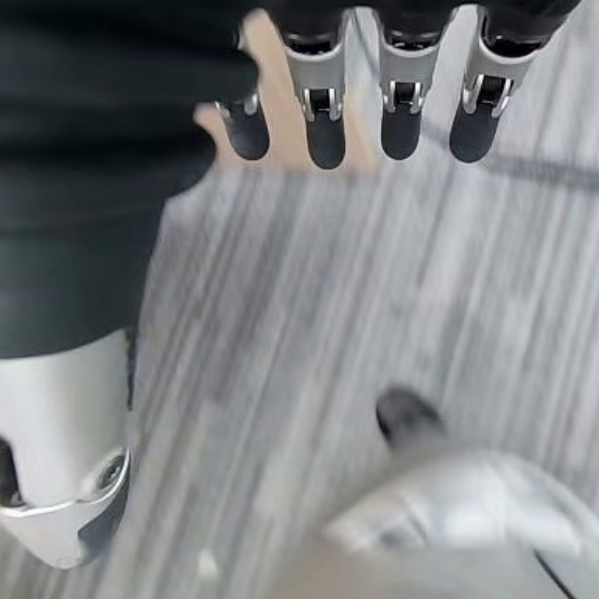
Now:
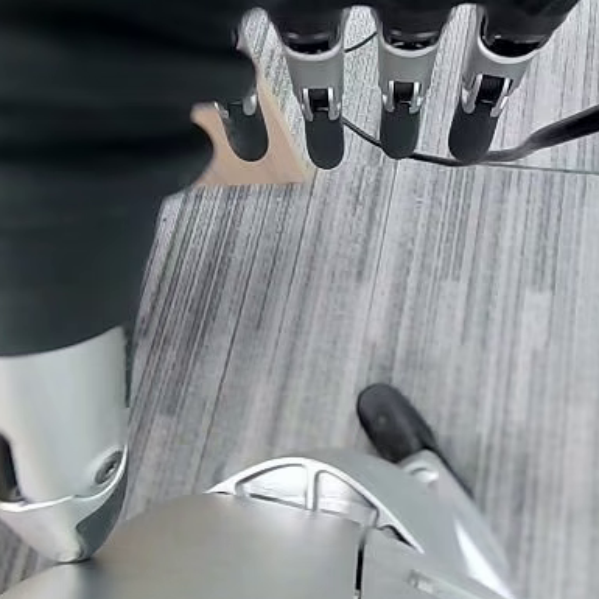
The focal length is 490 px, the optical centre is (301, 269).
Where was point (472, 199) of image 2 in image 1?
[553, 209]
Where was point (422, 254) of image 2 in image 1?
[490, 263]
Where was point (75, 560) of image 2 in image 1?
on the gripper
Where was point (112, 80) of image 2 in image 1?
on the gripper
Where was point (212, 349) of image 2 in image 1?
[261, 340]
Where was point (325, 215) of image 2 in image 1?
[390, 209]
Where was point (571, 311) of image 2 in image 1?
out of view
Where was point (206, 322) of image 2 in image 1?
[258, 311]
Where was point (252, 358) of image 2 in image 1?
[301, 356]
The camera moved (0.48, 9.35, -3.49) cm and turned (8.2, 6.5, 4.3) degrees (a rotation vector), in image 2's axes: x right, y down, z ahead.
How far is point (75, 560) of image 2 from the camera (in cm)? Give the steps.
In image 1: it moves with the camera, so can't triangulate
Depth by eye ≈ 9.8 cm
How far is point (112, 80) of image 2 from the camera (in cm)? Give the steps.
In image 1: it moves with the camera, so can't triangulate
Depth by eye ≈ 5.1 cm
